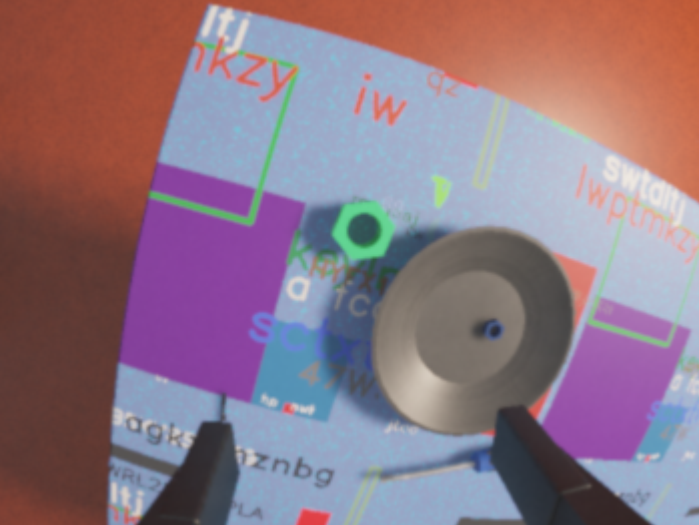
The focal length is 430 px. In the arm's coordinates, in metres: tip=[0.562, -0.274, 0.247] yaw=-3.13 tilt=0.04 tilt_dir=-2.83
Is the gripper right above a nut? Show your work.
Nut: pixel (381, 237)
Going straight down, the gripper lands at: (332, 297)
Gap right in the picture: about 0.028 m
Gap up in the picture: about 0.040 m
Picture right, in the arm's axes = (cos(yaw), sin(yaw)) = (cos(-3.13), sin(-3.13)) = (-1.000, -0.012)
Picture up, in the arm's axes = (-sin(yaw), cos(yaw)) = (0.012, -1.000)
Move = gap right * picture right + gap up * picture up = 0.028 * (-1.000, -0.012) + 0.040 * (0.012, -1.000) = (-0.028, -0.040) m
Goal = tip + move = (0.562, -0.274) + (-0.028, -0.040) = (0.534, -0.314) m
Distance to move = sqrt((-0.028)^2 + (-0.040)^2) = 0.049 m
Lined up (within 0.02 m)? 0.049 >= 0.02, so no
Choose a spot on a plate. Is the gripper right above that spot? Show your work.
Plate: pixel (449, 339)
Going straight down, the gripper lands at: (332, 297)
Gap right in the picture: about 0.077 m
Gap up in the picture: about -0.032 m
Picture right, in the arm's axes = (cos(yaw), sin(yaw)) = (cos(-3.13), sin(-3.13)) = (-1.000, -0.012)
Picture up, in the arm's axes = (-sin(yaw), cos(yaw)) = (0.012, -1.000)
Move = gap right * picture right + gap up * picture up = 0.077 * (-1.000, -0.012) + (-0.032) * (0.012, -1.000) = (-0.077, 0.031) m
Goal = tip + move = (0.562, -0.274) + (-0.077, 0.031) = (0.485, -0.243) m
Distance to move = sqrt((-0.077)^2 + 0.031^2) = 0.083 m
Lined up (within 0.02 m)? 0.083 >= 0.02, so no
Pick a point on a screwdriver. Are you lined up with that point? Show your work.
Screwdriver: pixel (475, 461)
Going straight down, the gripper lands at: (332, 297)
Gap right in the picture: about 0.102 m
Gap up in the picture: about -0.131 m
Picture right, in the arm's axes = (cos(yaw), sin(yaw)) = (cos(-3.13), sin(-3.13)) = (-1.000, -0.012)
Picture up, in the arm's axes = (-sin(yaw), cos(yaw)) = (0.012, -1.000)
Move = gap right * picture right + gap up * picture up = 0.102 * (-1.000, -0.012) + (-0.131) * (0.012, -1.000) = (-0.104, 0.130) m
Goal = tip + move = (0.562, -0.274) + (-0.104, 0.130) = (0.458, -0.144) m
Distance to move = sqrt((-0.104)^2 + 0.130^2) = 0.166 m
Lined up (within 0.02 m)? 0.166 >= 0.02, so no
